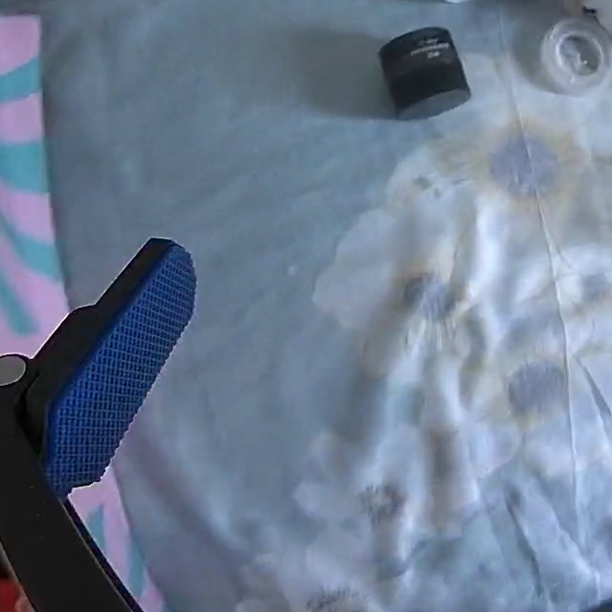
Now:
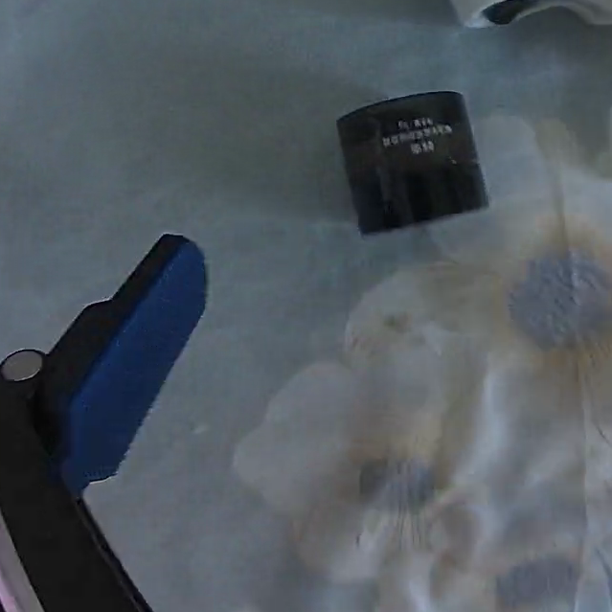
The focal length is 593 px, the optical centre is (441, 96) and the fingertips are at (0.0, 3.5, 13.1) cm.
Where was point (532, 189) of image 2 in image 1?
[496, 96]
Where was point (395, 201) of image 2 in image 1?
[416, 94]
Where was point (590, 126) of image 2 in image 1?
[528, 58]
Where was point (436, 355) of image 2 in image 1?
[447, 201]
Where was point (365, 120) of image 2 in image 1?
[395, 47]
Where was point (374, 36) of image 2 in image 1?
[391, 10]
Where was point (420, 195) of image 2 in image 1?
[431, 89]
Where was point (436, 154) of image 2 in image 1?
[442, 58]
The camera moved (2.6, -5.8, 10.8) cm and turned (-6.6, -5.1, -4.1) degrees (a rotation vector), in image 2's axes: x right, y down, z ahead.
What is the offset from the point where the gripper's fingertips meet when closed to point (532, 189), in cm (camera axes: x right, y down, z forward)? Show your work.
In image 1: (496, 96)
Lens distortion: small
Without the rotation = (496, 96) rotated by (6.6, 5.1, 4.1) degrees = (553, 33)
Parallax in y = 33 - 189 = -156 px
Pixels from centre = 33 - 96 = -63 px
Depth = (focal length · move down - pixels from centre · move ahead) / parallax = (593 · (-5.8) - (-63) · 10.8) / (-156) = (-3439.4 - (-680.4)) / (-156) = -2759 / (-156) = 17.7 cm
Right of the camera = (x - centre x) · depth / focal length = (532 - 441) · 17.7 / 593 = 2.7 cm
Down from the camera = (y - centre y) · depth / focal length = (189 - 96) · 17.7 / 593 = 2.8 cm
Offset = (right, down, depth) - fingertips = (2.7, 2.8, 17.7) - (0.0, 3.5, 13.1) = (2.7, -0.7, 4.6) cm
Between the fingers? no
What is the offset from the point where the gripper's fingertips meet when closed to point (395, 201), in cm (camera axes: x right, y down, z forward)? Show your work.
In image 1: (416, 94)
Lens distortion: small
Without the rotation = (416, 94) rotated by (6.6, 5.1, 4.1) degrees = (472, 25)
Parallax in y = 25 - 201 = -176 px
Pixels from centre = 25 - 96 = -71 px
Depth = (focal length · move down - pixels from centre · move ahead) / parallax = (593 · (-5.8) - (-71) · 10.8) / (-176) = (-3439.4 - (-766.8)) / (-176) = -2672.6 / (-176) = 15.2 cm
Right of the camera = (x - centre x) · depth / focal length = (395 - 441) · 15.2 / 593 = -1.2 cm
Down from the camera = (y - centre y) · depth / focal length = (201 - 96) · 15.2 / 593 = 2.7 cm
Offset = (right, down, depth) - fingertips = (-1.2, 2.7, 15.2) - (0.0, 3.5, 13.1) = (-1.2, -0.8, 2.1) cm
Between the fingers? no
